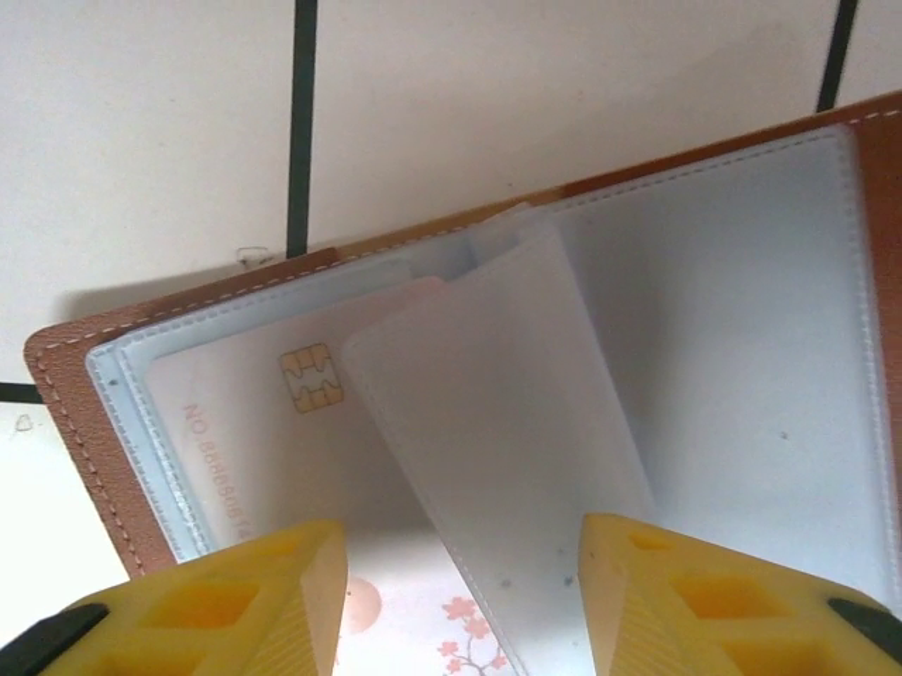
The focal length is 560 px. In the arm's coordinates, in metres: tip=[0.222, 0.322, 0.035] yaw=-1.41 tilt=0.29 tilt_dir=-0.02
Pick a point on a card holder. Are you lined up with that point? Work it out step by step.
Card holder: pixel (484, 380)
Where the gripper would land: (460, 533)
Offset right in the image ≈ 0.004 m
Offset up in the image ≈ 0.028 m
Image right, in the arm's axes = (cos(yaw), sin(yaw)) = (cos(-1.41), sin(-1.41)) = (0.160, -0.987)
Image up, in the arm's axes = (-sin(yaw), cos(yaw)) = (0.987, 0.160)
Move = offset right × image right + offset up × image up = 0.004 × (0.160, -0.987) + 0.028 × (0.987, 0.160) = (0.028, 0.001) m
Target = tip + move = (0.222, 0.322) + (0.028, 0.001) = (0.250, 0.323) m
Distance to move = √(0.028² + 0.001²) = 0.028 m
Lined up (within 0.02 m)? 0.028 ≥ 0.02, so no
